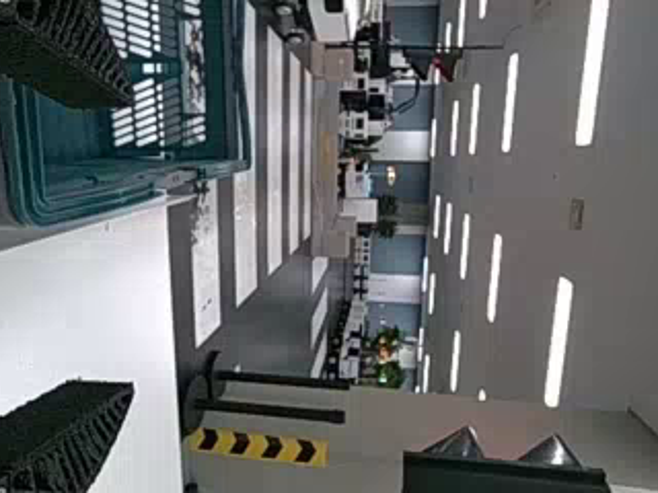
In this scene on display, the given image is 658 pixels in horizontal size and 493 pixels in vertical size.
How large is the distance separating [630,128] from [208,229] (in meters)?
2.919

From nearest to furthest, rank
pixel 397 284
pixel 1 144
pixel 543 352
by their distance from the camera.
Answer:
pixel 1 144 → pixel 543 352 → pixel 397 284

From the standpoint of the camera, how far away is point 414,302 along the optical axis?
40.560 feet

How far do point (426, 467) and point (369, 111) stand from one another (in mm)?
8345

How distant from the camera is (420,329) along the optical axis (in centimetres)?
1231.5

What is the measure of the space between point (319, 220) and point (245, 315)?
343.0cm

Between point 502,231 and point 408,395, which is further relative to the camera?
point 502,231

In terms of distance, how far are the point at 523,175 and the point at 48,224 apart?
5.786m

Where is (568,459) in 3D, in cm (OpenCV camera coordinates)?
(93.3, 83.4, 178.7)

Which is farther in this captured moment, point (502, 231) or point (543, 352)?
point (502, 231)

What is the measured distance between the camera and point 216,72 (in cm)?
42.3

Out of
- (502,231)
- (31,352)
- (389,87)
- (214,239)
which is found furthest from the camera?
(389,87)

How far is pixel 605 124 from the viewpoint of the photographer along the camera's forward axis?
11.438 ft

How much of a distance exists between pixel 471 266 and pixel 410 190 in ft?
15.256

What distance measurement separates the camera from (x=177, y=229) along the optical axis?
2282mm

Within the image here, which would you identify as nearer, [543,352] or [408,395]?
[408,395]

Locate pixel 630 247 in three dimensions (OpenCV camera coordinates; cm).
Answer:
(200.9, 0.7, 307.8)

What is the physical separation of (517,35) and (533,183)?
86.88 inches

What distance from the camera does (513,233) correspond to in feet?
18.695

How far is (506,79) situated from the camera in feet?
20.642

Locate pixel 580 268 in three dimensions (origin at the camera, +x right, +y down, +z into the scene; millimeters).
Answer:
(2070, 178, 3780)

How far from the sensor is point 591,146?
3.695 metres

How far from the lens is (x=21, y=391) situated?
0.367 metres
